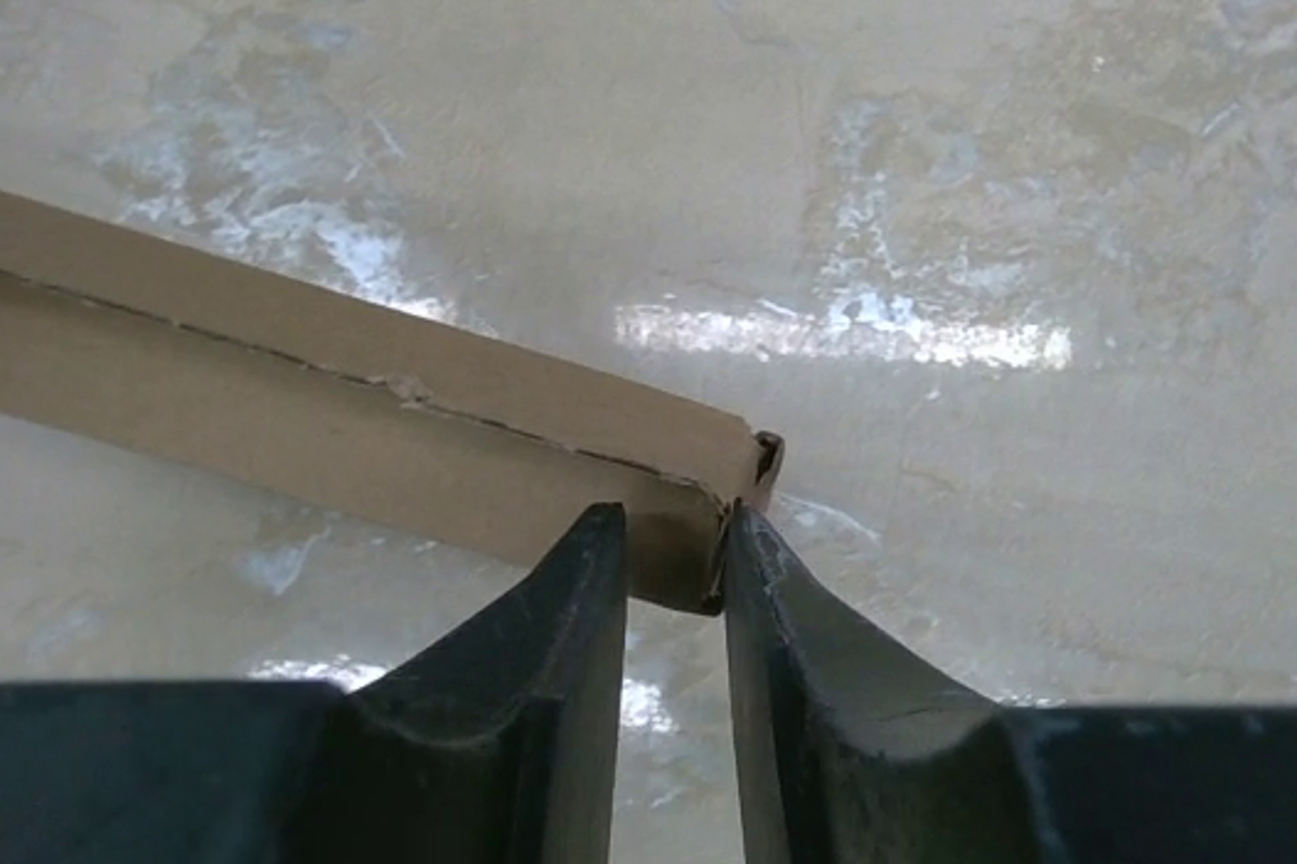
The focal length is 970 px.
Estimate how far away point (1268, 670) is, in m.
0.290
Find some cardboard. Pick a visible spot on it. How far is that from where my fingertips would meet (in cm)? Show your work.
Where the fingertips would meet: at (672, 525), depth ≈ 14.9 cm
Cardboard: at (30, 308), depth ≈ 16.3 cm
Forward = object depth - fingertip depth = 16.3 - 14.9 = 1.4 cm
Right of the fingertips ≈ -10.9 cm
Down from the fingertips ≈ -3.5 cm
Distance = √(forward² + right² + down²) = √(1.4² + (-10.9)² + (-3.5)²) = 11.5 cm
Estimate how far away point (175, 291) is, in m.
0.159
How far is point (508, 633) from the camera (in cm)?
9.2
